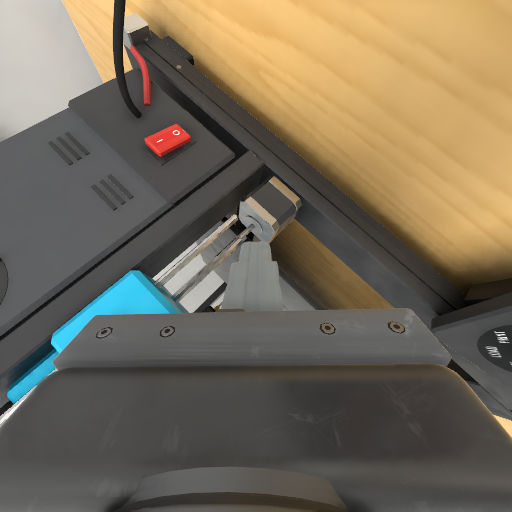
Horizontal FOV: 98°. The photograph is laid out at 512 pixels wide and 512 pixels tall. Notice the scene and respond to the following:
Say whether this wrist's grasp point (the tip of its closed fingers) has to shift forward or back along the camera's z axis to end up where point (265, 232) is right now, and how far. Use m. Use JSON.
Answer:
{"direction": "forward", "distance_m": 0.044}

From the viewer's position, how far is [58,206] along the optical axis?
16.7 cm

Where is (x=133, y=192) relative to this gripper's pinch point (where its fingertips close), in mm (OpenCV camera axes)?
(-98, -49, 14)

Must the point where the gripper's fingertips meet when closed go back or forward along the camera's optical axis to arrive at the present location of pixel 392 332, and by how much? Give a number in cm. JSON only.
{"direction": "back", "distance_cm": 9.8}

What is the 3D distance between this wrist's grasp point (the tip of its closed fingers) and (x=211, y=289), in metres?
0.722

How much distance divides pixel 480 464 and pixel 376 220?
0.618 feet

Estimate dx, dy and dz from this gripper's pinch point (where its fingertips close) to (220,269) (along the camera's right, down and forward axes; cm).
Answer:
(-8.5, 3.4, 36.9)

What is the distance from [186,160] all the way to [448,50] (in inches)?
6.90

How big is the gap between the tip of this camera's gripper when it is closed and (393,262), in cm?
12.0

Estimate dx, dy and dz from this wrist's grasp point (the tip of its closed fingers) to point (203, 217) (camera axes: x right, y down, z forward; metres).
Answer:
(-0.045, -0.031, 0.025)

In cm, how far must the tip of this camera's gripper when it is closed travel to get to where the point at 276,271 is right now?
4.4

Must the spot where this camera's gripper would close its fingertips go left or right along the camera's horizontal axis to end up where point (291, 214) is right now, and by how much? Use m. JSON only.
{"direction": "right", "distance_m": 0.032}

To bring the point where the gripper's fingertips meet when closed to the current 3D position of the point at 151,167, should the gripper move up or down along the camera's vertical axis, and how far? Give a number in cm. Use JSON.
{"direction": "up", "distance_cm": 7.1}

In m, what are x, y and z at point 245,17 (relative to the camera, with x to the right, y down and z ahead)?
(-0.008, -0.184, 0.172)

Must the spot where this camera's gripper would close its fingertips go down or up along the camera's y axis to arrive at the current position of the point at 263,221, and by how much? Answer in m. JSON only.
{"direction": "up", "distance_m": 0.028}

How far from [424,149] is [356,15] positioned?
89 millimetres

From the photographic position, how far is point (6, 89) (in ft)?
1.373

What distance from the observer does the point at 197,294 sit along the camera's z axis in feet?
2.761

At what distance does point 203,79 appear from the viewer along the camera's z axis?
8.88 inches

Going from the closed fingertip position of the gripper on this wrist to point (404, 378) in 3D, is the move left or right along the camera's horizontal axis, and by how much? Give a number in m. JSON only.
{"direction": "right", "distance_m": 0.035}
